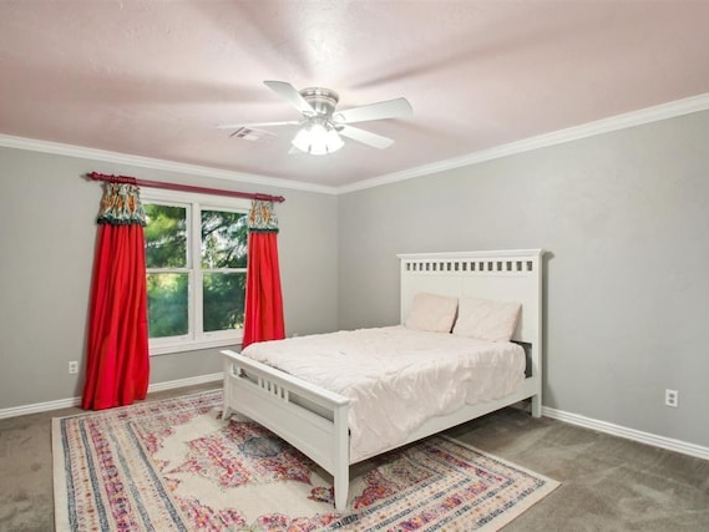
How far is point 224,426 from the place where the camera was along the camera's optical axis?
10.6ft

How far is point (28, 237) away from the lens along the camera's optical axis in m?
3.57

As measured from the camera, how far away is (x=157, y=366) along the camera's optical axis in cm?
422

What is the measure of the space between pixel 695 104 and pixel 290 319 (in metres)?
4.36

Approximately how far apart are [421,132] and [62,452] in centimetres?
352

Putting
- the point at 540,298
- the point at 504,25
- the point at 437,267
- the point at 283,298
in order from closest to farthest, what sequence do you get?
the point at 504,25
the point at 540,298
the point at 437,267
the point at 283,298

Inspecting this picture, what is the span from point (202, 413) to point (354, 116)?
110 inches

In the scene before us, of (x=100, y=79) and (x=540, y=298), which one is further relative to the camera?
(x=540, y=298)

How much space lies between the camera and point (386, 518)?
205 cm

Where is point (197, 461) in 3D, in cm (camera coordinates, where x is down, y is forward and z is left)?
(128, 266, 103)

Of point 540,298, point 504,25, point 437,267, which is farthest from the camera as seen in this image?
point 437,267

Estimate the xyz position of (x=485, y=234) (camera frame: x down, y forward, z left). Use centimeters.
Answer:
(-30, 395, -128)

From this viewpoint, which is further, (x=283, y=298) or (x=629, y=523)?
(x=283, y=298)

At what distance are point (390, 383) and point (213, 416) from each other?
1.85 m

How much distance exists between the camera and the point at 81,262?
12.5 ft

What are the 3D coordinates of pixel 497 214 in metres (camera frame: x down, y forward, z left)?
(-0.49, 3.85, -1.36)

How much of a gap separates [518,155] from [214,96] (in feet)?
8.59

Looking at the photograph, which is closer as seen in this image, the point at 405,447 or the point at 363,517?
the point at 363,517

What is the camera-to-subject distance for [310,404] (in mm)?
2527

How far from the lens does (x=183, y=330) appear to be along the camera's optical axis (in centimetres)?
453

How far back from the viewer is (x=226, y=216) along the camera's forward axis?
4839 mm

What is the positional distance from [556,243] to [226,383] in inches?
118

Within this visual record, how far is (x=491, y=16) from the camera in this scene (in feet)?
5.91
